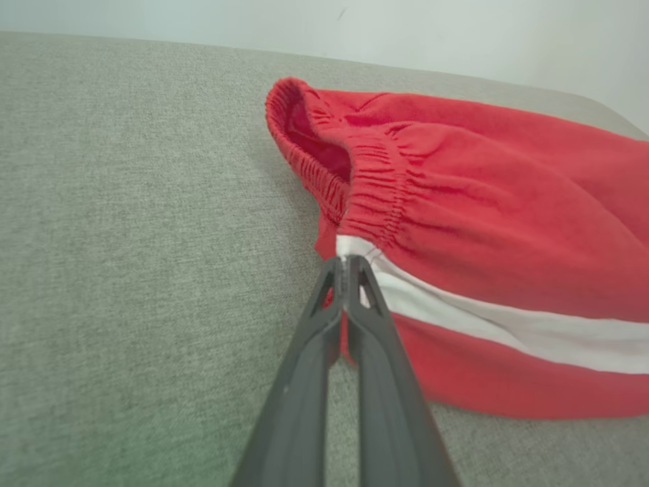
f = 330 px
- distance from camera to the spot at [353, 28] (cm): 47
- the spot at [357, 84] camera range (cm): 31
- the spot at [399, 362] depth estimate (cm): 7
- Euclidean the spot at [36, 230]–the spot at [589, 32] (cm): 88
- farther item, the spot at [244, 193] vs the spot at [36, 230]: spot at [244, 193]
